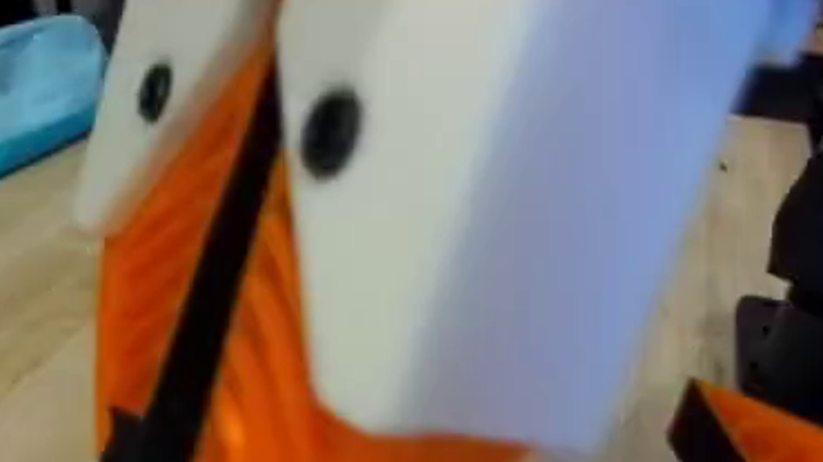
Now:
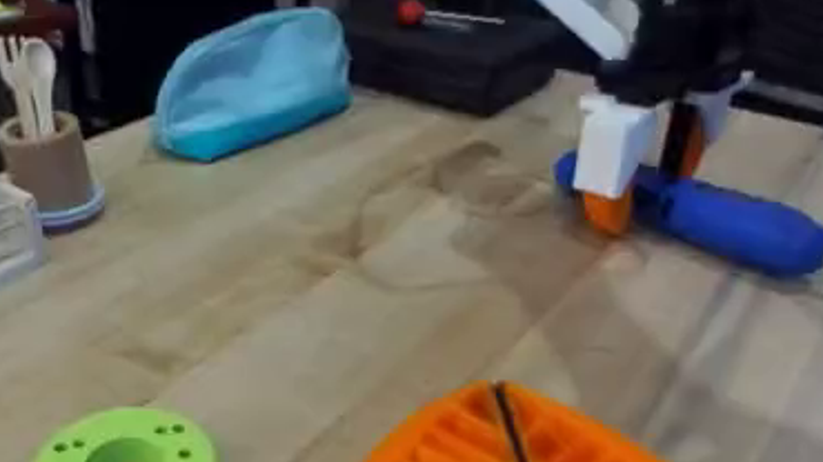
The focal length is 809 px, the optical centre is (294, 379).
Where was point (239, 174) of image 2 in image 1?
[12, 197]
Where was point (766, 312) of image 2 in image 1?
hidden
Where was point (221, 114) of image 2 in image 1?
out of view
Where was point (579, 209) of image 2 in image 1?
hidden
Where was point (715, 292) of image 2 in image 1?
hidden
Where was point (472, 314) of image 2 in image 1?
hidden
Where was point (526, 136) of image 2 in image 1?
hidden
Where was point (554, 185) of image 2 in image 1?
hidden
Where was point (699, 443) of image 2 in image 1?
hidden
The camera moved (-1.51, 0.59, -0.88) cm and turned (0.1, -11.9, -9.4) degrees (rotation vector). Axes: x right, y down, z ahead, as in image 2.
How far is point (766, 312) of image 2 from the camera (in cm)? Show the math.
In image 1: hidden, so can't triangulate
Depth ≈ 53.5 cm
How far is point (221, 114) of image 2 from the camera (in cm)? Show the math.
In image 1: out of view, so can't triangulate
Depth ≈ 70.1 cm
